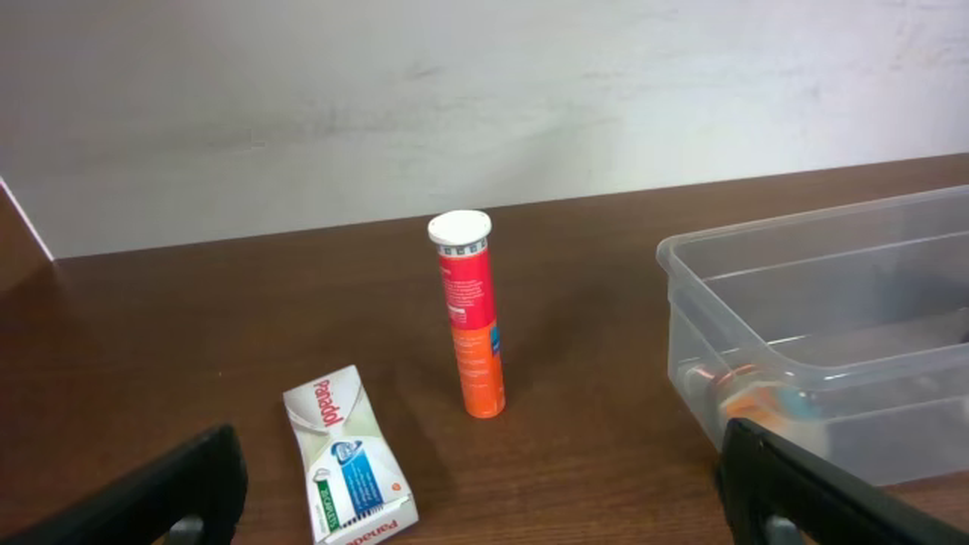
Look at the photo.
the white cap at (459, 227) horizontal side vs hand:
left
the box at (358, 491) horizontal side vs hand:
left
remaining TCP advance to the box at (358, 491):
10.5 cm
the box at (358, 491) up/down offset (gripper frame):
down by 13.7 cm
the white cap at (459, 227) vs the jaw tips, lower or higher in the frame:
higher
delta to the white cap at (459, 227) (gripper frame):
left by 1.4 cm, down by 2.3 cm, forward by 18.1 cm
